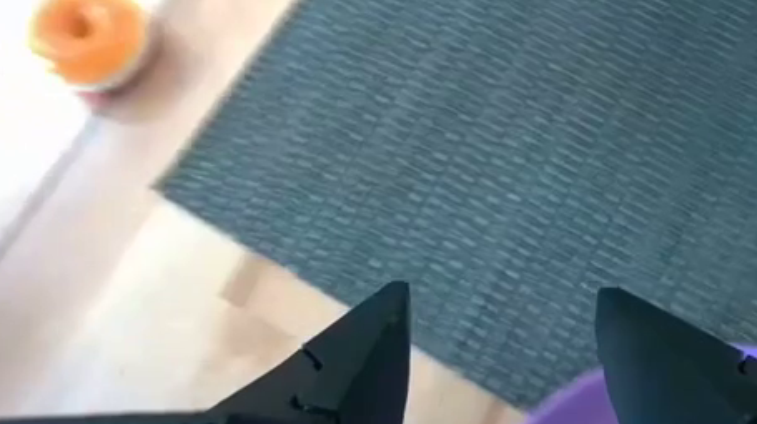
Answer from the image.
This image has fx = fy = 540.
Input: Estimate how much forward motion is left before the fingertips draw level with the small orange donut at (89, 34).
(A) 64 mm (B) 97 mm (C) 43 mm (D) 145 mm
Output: D
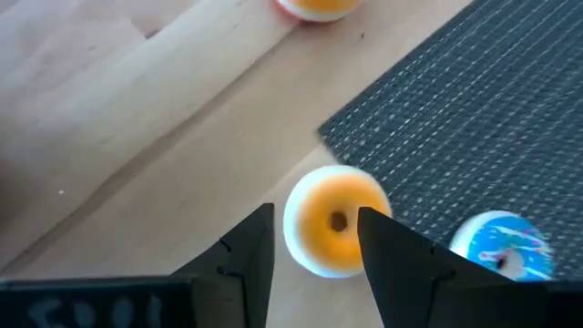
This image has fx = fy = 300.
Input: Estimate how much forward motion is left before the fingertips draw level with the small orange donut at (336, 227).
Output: 20 mm
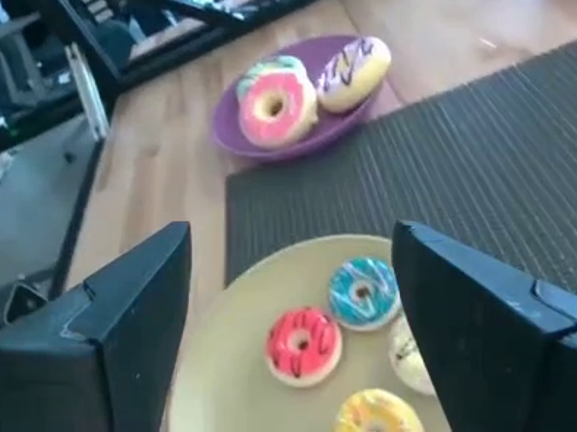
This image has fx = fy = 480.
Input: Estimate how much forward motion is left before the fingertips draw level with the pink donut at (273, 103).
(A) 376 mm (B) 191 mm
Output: A
